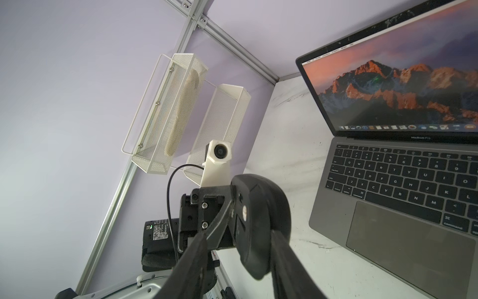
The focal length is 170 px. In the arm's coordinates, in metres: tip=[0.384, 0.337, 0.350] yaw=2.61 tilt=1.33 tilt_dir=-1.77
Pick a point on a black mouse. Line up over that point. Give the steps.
Black mouse: pixel (261, 220)
Spot straight below the gripper: (256, 245)
Offset right in the picture ~ 0.007 m
Offset up in the picture ~ 0.012 m
Picture right, in the arm's axes = (cos(yaw), sin(yaw)) = (cos(2.61), sin(2.61)) = (-0.862, 0.507)
Picture up, in the arm's axes = (-sin(yaw), cos(yaw)) = (-0.507, -0.862)
Move = offset right * picture right + offset up * picture up = 0.007 * (-0.862, 0.507) + 0.012 * (-0.507, -0.862) = (-0.012, -0.007) m
New position = tip + move = (0.384, 0.337) + (-0.012, -0.007) = (0.372, 0.330) m
Distance to move = sqrt((-0.012)**2 + (-0.007)**2) = 0.014 m
Lined up before the move (within 0.02 m)? 0.014 < 0.02, so yes
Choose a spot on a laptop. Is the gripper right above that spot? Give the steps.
Laptop: pixel (388, 220)
Spot straight below the gripper: (256, 245)
Offset right in the picture ~ 0.005 m
Offset up in the picture ~ 0.074 m
Picture right, in the arm's axes = (cos(yaw), sin(yaw)) = (cos(2.61), sin(2.61)) = (-0.862, 0.507)
Picture up, in the arm's axes = (-sin(yaw), cos(yaw)) = (-0.507, -0.862)
Move = offset right * picture right + offset up * picture up = 0.005 * (-0.862, 0.507) + 0.074 * (-0.507, -0.862) = (-0.042, -0.061) m
New position = tip + move = (0.384, 0.337) + (-0.042, -0.061) = (0.342, 0.276) m
Distance to move = sqrt((-0.042)**2 + (-0.061)**2) = 0.074 m
Lined up (within 0.02 m)? 0.074 >= 0.02, so no
